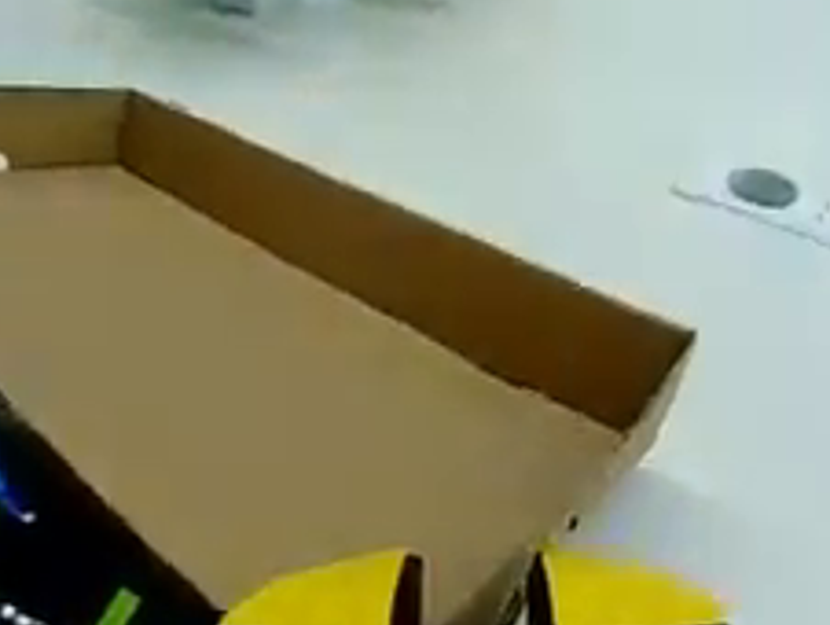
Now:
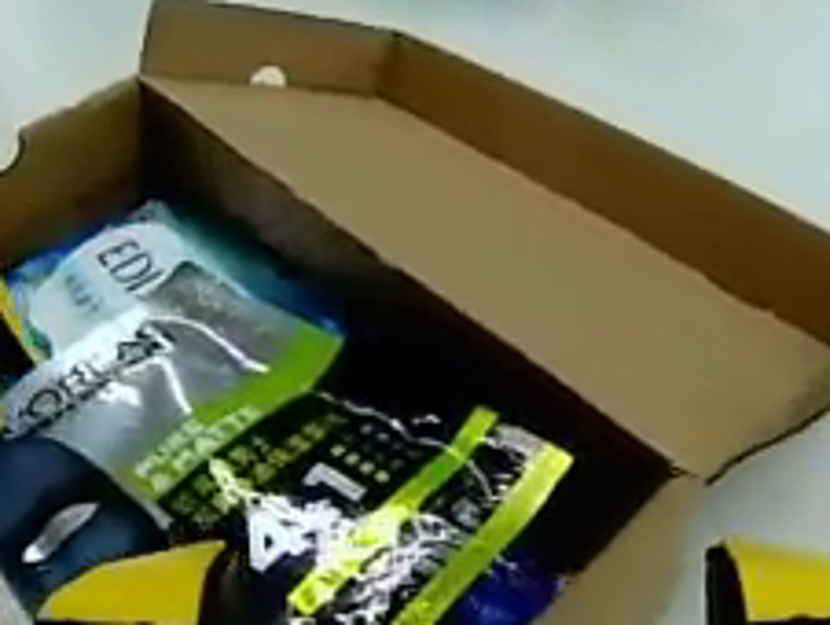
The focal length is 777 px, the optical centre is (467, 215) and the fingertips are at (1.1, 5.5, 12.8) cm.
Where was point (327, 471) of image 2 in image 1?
out of view
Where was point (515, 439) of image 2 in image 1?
out of view
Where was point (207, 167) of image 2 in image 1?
out of view
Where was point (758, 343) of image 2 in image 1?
[523, 433]
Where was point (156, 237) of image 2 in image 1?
out of view
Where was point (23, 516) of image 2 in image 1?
out of view
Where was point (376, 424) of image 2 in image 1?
[17, 606]
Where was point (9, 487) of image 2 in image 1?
out of view
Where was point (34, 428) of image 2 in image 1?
out of view
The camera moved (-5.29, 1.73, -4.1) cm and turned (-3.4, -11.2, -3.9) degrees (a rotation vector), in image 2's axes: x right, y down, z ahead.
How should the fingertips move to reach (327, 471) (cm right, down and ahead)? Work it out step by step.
Same point in image 1: out of view, so can't triangulate
Depth: about 18.4 cm
Right of the camera: about -3.5 cm
Down from the camera: about 6.4 cm
Offset = (right, down, depth) - fingertips = (-3.5, 6.4, 18.4) - (1.1, 5.5, 12.8) = (-4.6, 0.9, 5.6) cm
Would the fingertips close on that exact spot? no
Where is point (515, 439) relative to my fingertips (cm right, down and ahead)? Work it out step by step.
Same point in image 1: out of view, so can't triangulate
Depth: about 18.8 cm
Right of the camera: about 1.2 cm
Down from the camera: about 5.6 cm
Offset = (right, down, depth) - fingertips = (1.2, 5.6, 18.8) - (1.1, 5.5, 12.8) = (0.1, 0.1, 6.0) cm
Would the fingertips close on that exact spot? no
